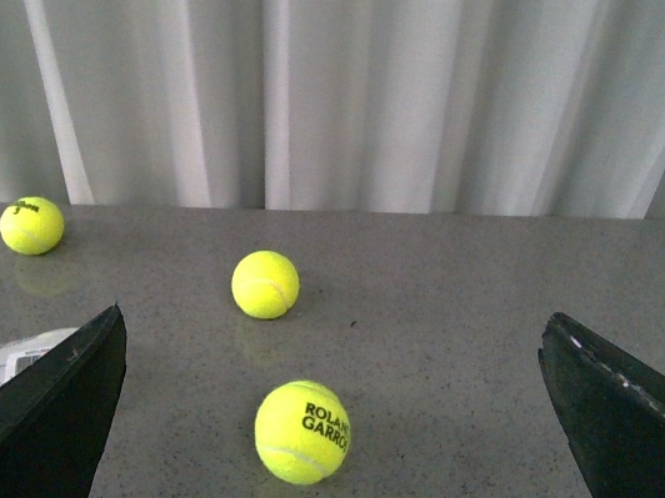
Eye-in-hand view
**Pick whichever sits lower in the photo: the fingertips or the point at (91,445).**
The point at (91,445) is lower in the photo.

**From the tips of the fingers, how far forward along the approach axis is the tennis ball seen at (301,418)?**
The tennis ball seen at (301,418) is 5.5 inches ahead.

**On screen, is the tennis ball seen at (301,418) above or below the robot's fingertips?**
The tennis ball seen at (301,418) appears below the robot's fingertips in the picture.

